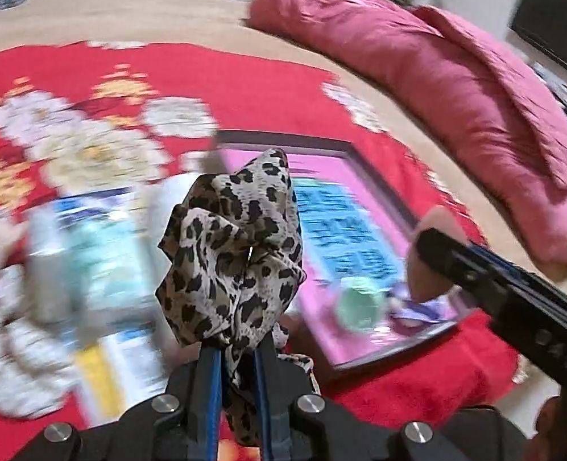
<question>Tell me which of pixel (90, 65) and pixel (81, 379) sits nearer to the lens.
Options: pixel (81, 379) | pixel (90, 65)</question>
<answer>pixel (81, 379)</answer>
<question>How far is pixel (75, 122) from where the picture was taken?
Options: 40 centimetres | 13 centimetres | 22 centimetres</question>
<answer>40 centimetres</answer>
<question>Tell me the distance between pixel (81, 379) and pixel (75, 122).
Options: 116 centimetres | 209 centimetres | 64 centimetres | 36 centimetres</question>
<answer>36 centimetres</answer>
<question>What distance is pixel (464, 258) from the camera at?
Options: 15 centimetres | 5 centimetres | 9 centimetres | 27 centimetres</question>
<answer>15 centimetres</answer>
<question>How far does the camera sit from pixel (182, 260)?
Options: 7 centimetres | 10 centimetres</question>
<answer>10 centimetres</answer>
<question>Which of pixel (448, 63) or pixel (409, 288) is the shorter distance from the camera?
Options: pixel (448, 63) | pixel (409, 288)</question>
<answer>pixel (409, 288)</answer>
